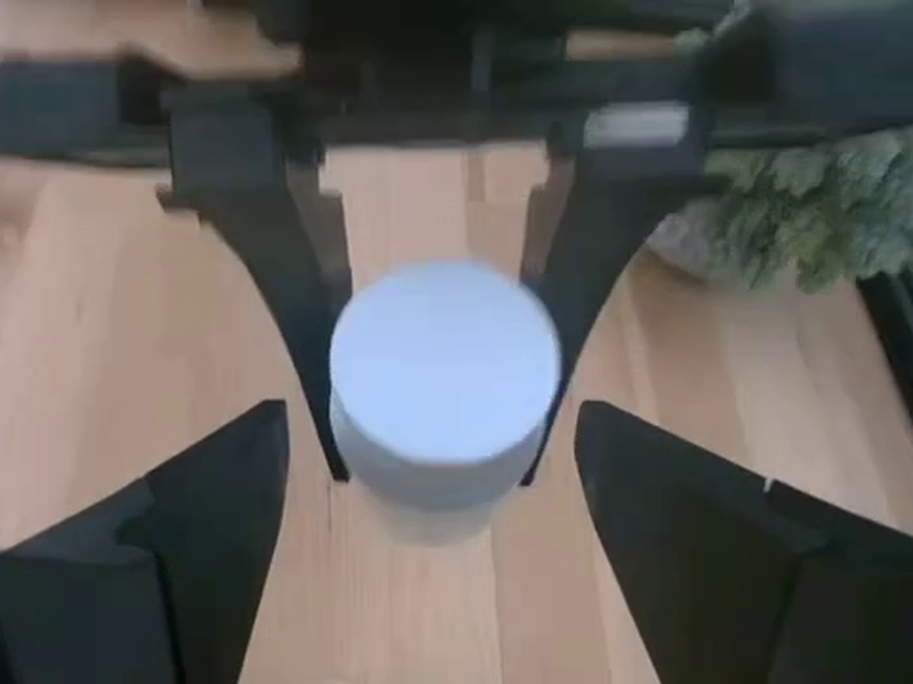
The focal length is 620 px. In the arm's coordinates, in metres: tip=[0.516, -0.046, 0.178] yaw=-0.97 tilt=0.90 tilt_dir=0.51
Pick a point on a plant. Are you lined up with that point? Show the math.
Plant: at (822, 208)
Where the gripper would land if it went straight down: (426, 448)
Offset right in the picture ≈ 0.191 m
Offset up in the picture ≈ 0.143 m
Picture right, in the arm's axes = (cos(yaw), sin(yaw)) = (cos(-0.97), sin(-0.97)) = (0.565, -0.825)
Picture up, in the arm's axes = (-sin(yaw), cos(yaw)) = (0.825, 0.565)
Move = offset right × picture right + offset up × picture up = 0.191 × (0.565, -0.825) + 0.143 × (0.825, 0.565) = (0.226, -0.077) m
Goal = tip + move = (0.516, -0.046) + (0.226, -0.077) = (0.742, -0.123) m
Length of the move = √(0.226² + (-0.077)²) = 0.239 m
Lined up (within 0.02 m)? 0.239 ≥ 0.02, so no
